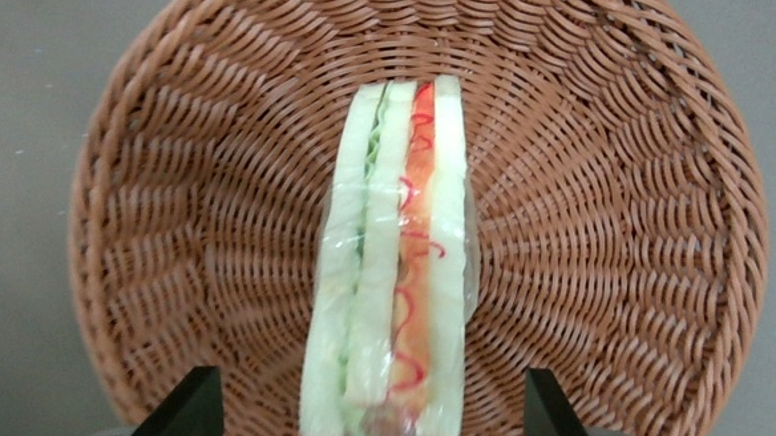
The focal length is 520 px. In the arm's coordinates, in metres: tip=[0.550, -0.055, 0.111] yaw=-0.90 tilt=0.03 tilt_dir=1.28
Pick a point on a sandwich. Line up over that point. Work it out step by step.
Sandwich: pixel (389, 285)
Going straight down, the gripper lands at: (377, 376)
Error right in the image ≈ 0.004 m
Error up in the image ≈ 0.028 m
Image right, in the arm's axes = (cos(yaw), sin(yaw)) = (cos(-0.90), sin(-0.90)) = (0.622, -0.783)
Image up, in the arm's axes = (-sin(yaw), cos(yaw)) = (0.783, 0.622)
Move = error right × image right + error up × image up = 0.004 × (0.622, -0.783) + 0.028 × (0.783, 0.622) = (0.024, 0.014) m
New position = tip + move = (0.550, -0.055) + (0.024, 0.014) = (0.574, -0.041) m
Distance to move = √(0.024² + 0.014²) = 0.028 m
Lined up already (within 0.02 m)? 0.028 ≥ 0.02, so no
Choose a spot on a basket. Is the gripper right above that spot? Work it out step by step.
Basket: pixel (625, 152)
Going straight down, the gripper lands at: (377, 376)
Error right in the image ≈ 0.113 m
Error up in the image ≈ 0.066 m
Image right, in the arm's axes = (cos(yaw), sin(yaw)) = (cos(-0.90), sin(-0.90)) = (0.622, -0.783)
Image up, in the arm's axes = (-sin(yaw), cos(yaw)) = (0.783, 0.622)
Move = error right × image right + error up × image up = 0.113 × (0.622, -0.783) + 0.066 × (0.783, 0.622) = (0.122, -0.047) m
New position = tip + move = (0.550, -0.055) + (0.122, -0.047) = (0.672, -0.102) m
Distance to move = √(0.122² + (-0.047)²) = 0.131 m
Lined up (within 0.02 m)? 0.131 ≥ 0.02, so no
